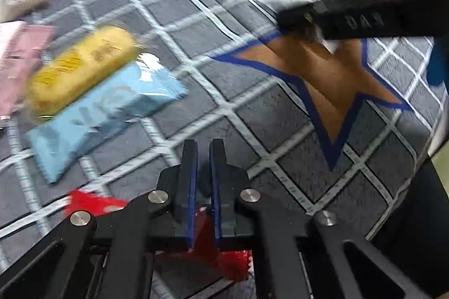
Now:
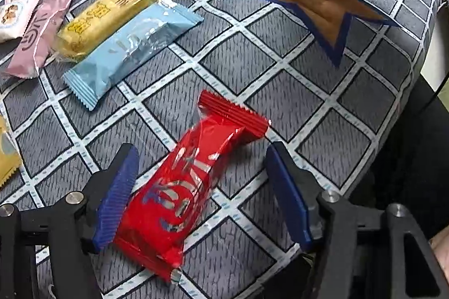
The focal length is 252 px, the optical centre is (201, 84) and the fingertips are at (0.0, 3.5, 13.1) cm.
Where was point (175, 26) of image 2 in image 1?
[151, 98]
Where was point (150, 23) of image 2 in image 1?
[122, 92]
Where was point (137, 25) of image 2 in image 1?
[107, 91]
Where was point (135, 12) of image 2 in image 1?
[109, 72]
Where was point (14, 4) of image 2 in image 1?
out of view
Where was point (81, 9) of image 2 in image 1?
[59, 50]
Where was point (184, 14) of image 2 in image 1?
[165, 82]
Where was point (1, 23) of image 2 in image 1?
out of view
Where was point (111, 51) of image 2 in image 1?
[74, 122]
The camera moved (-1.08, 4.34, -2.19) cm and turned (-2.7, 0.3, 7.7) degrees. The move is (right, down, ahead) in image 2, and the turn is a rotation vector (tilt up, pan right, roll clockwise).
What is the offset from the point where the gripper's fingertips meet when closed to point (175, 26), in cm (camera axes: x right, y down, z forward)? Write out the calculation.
Same point in image 1: (151, 98)
Lens distortion: small
With the camera's turn undone = (151, 98) rotated by (2.7, -0.3, -7.7) degrees = (151, 93)
Parallax in y = 93 - 26 = 67 px
Pixels from centre = 93 - 84 = 9 px
Depth = (focal length * move down - pixels from centre * move ahead) / parallax = (252 * 4.34 - 9 * (-2.19)) / 67 = (1093.68 - (-19.71)) / 67 = 1113.39 / 67 = 16.6 cm
Right of the camera = (x - centre x) * depth / focal length = (175 - 201) * 16.6 / 252 = -1.7 cm
Down from the camera = (y - centre y) * depth / focal length = (26 - 84) * 16.6 / 252 = -3.8 cm
Offset = (right, down, depth) - fingertips = (-1.7, -3.8, 16.6) - (0.0, 3.5, 13.1) = (-1.7, -7.3, 3.5) cm
Would closing now pinch that exact spot? no
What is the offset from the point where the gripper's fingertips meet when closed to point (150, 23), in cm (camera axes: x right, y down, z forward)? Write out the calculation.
Same point in image 1: (122, 92)
Lens distortion: small
With the camera's turn undone = (122, 92) rotated by (2.7, -0.3, -7.7) degrees = (122, 91)
Parallax in y = 91 - 23 = 68 px
Pixels from centre = 91 - 84 = 7 px
Depth = (focal length * move down - pixels from centre * move ahead) / parallax = (252 * 4.34 - 7 * (-2.19)) / 68 = (1093.68 - (-15.33)) / 68 = 1109.01 / 68 = 16.3 cm
Right of the camera: about -3.4 cm
Down from the camera: about -4.1 cm
Offset = (right, down, depth) - fingertips = (-3.4, -4.1, 16.3) - (0.0, 3.5, 13.1) = (-3.4, -7.6, 3.2) cm
Would closing now pinch that exact spot? no
